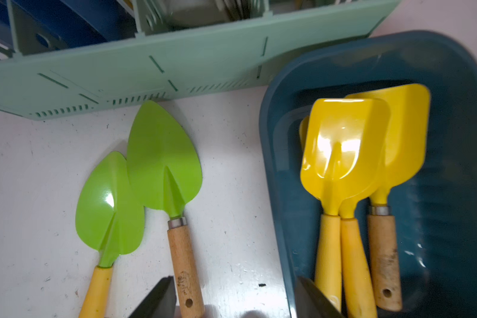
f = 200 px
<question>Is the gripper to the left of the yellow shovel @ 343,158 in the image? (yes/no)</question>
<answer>Yes.</answer>
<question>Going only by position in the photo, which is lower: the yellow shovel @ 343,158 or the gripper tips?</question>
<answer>The gripper tips.</answer>
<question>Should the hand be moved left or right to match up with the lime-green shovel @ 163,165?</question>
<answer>Left.</answer>
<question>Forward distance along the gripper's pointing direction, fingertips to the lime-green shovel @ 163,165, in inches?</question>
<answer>5.1 inches.</answer>
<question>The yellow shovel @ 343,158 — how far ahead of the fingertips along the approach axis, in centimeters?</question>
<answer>10.5 centimeters.</answer>
